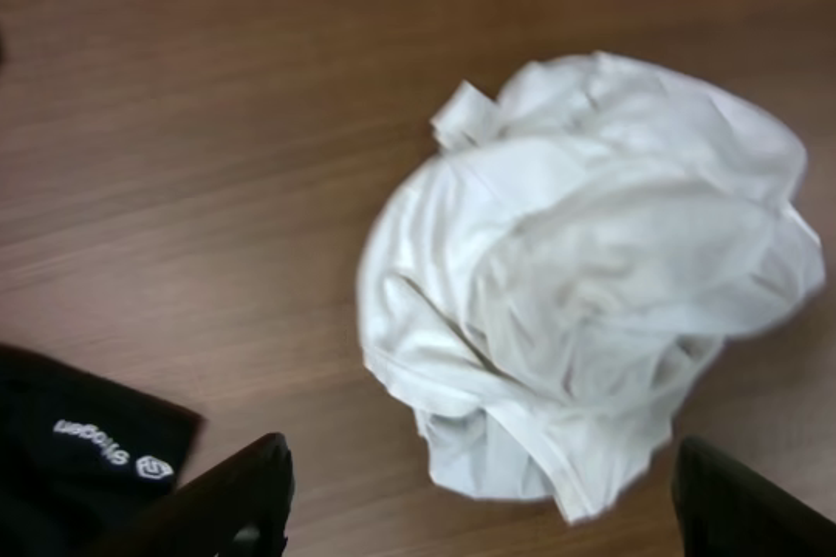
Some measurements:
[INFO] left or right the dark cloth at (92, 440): Left.
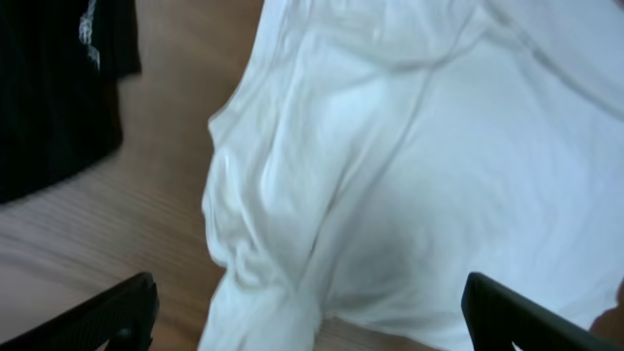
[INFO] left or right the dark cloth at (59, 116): Left.
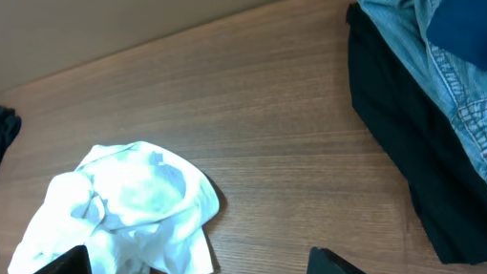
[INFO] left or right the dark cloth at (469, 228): Right.
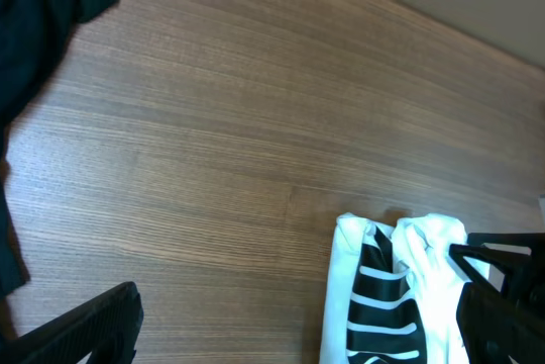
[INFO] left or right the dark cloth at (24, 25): Left.
